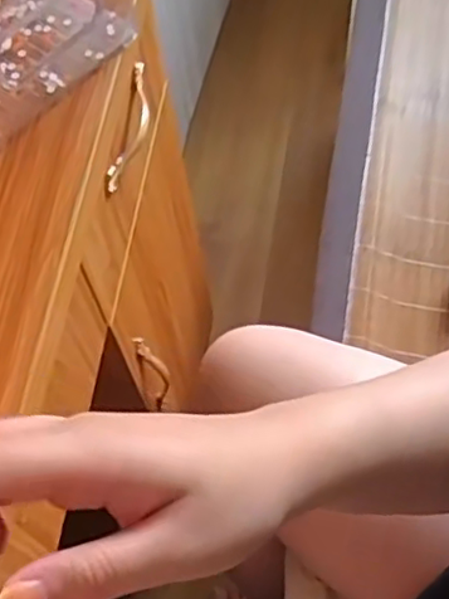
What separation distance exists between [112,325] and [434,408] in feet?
1.13

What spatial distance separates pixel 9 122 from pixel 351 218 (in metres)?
0.46

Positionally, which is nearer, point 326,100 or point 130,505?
point 130,505

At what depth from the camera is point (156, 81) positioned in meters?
0.73

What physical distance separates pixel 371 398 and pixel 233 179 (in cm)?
128.9

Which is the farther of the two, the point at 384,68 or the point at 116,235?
the point at 384,68

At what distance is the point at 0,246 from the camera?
46.1cm

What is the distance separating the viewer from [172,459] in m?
0.26

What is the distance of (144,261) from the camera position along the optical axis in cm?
76.2

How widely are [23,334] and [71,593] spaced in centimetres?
21.7

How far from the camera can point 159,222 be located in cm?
78.5

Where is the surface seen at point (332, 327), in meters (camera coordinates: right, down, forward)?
(0.121, 0.032, 0.824)

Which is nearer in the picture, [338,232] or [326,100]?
[338,232]

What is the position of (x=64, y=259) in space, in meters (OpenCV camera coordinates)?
(-0.093, -0.021, 0.458)

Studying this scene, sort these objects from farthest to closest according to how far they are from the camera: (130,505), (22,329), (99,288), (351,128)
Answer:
1. (351,128)
2. (99,288)
3. (22,329)
4. (130,505)

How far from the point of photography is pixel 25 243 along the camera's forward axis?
46.1 centimetres

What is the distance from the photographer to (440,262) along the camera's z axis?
2.770 ft

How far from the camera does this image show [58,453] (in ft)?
0.82

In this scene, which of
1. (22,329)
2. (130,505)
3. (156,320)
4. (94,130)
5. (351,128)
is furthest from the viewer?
(351,128)

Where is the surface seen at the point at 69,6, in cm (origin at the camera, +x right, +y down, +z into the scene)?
(-10.2, -19.4, 55.0)

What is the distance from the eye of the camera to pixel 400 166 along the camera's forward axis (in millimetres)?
902

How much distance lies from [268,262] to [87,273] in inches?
45.97

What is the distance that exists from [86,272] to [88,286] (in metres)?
0.01
